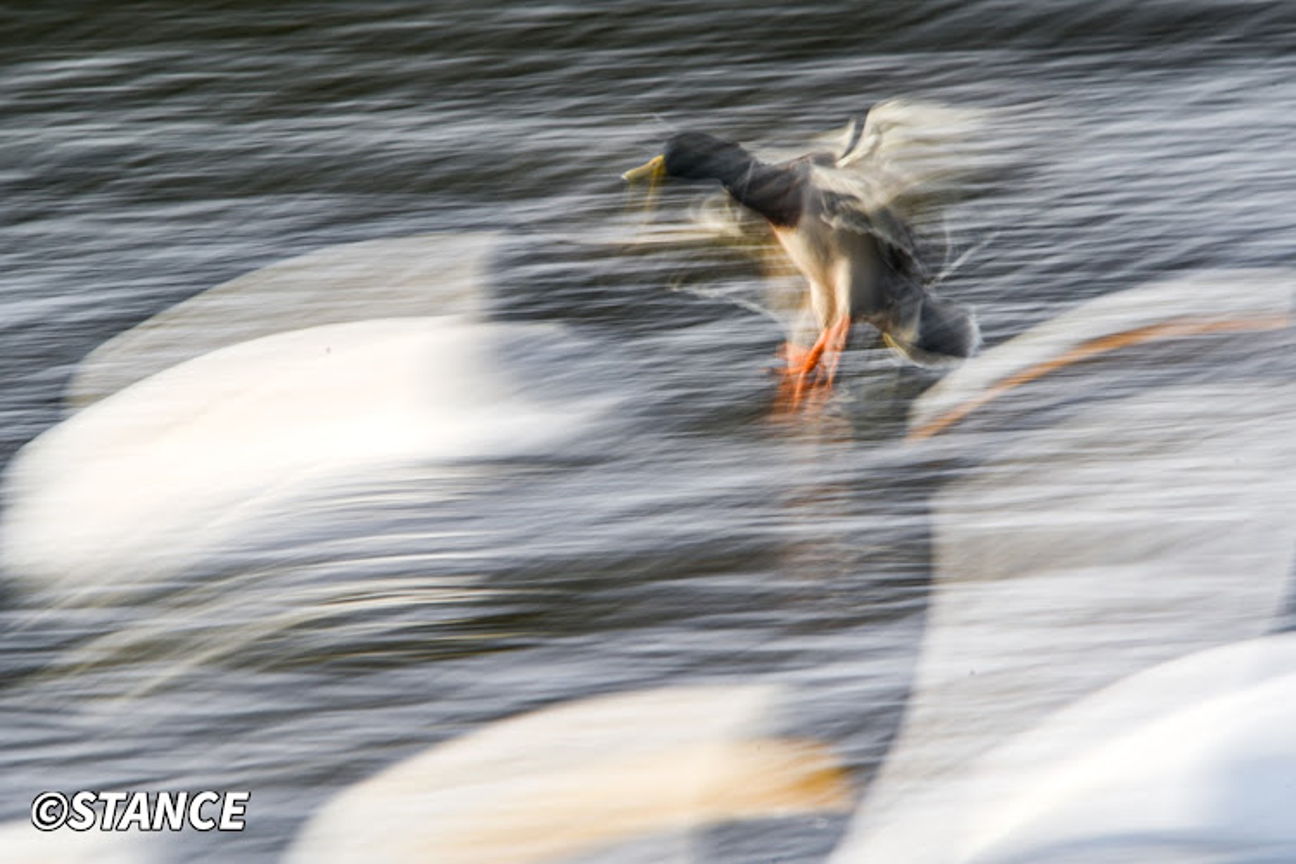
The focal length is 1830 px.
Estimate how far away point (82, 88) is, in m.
1.897
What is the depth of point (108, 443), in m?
1.653
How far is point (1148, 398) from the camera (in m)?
1.608
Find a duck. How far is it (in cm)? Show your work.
Position in the image: (833, 246)
Endpoints: (678, 132), (961, 360)
Apparent size = sqrt((961 - 678)**2 + (360 - 132)**2) = 363 px
Actual size ~ 34.0 cm
Distance from the camera = focal length * actual size / apparent size = 1830 * 34.0 / 363 = 171.4 cm
